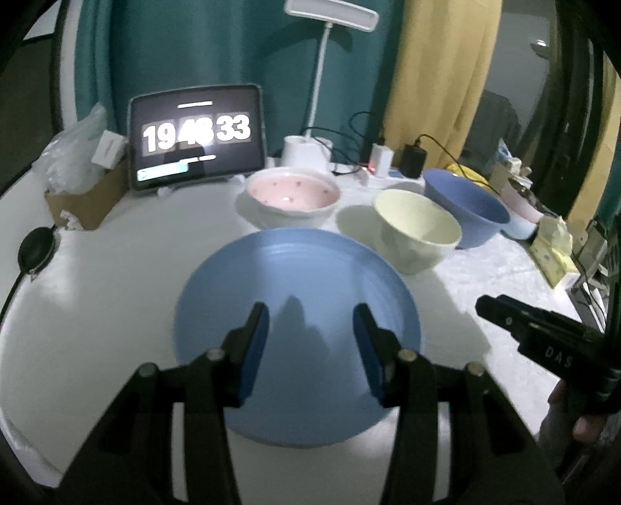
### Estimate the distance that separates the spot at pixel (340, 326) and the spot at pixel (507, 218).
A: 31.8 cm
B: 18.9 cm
A

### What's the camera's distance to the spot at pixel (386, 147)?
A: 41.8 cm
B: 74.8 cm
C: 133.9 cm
A

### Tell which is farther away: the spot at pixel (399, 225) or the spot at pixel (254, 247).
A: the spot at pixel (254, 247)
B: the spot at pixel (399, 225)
B

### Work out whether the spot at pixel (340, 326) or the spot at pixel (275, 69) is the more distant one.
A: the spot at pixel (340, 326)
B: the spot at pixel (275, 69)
B

